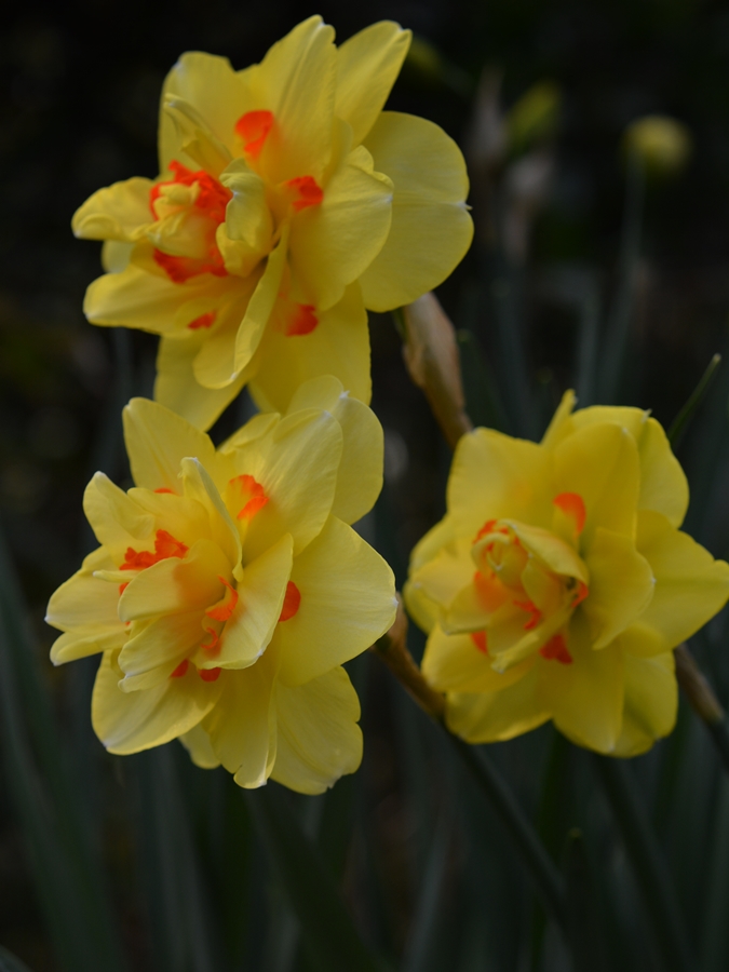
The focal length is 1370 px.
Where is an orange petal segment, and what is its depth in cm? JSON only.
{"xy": [158, 555], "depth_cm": 27.2}
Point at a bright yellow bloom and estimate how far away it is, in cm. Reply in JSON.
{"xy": [234, 590], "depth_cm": 27.3}
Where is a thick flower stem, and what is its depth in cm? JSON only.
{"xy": [476, 769], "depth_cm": 28.8}
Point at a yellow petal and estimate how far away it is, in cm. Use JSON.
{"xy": [417, 211], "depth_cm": 28.5}
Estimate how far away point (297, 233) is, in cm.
28.9
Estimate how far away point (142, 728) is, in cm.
27.4
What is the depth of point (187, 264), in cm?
29.0
